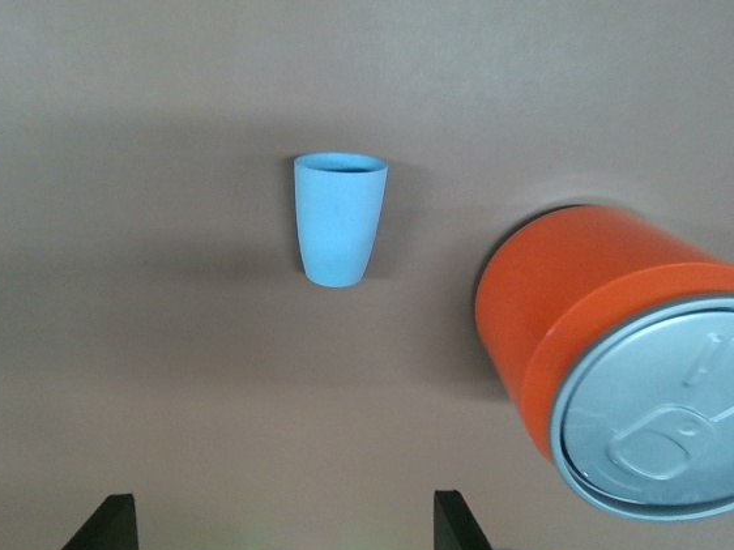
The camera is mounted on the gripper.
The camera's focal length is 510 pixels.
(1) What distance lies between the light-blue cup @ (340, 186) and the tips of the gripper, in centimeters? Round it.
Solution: 29
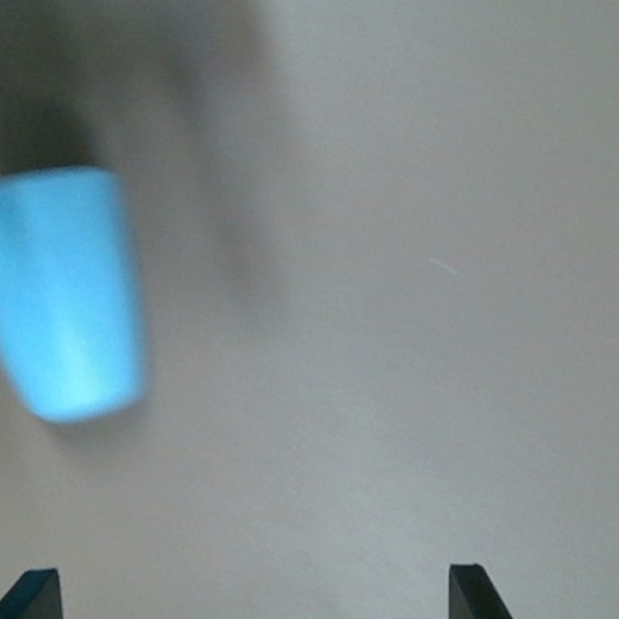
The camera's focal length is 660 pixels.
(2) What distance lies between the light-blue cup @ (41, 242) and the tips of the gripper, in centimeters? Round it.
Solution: 19
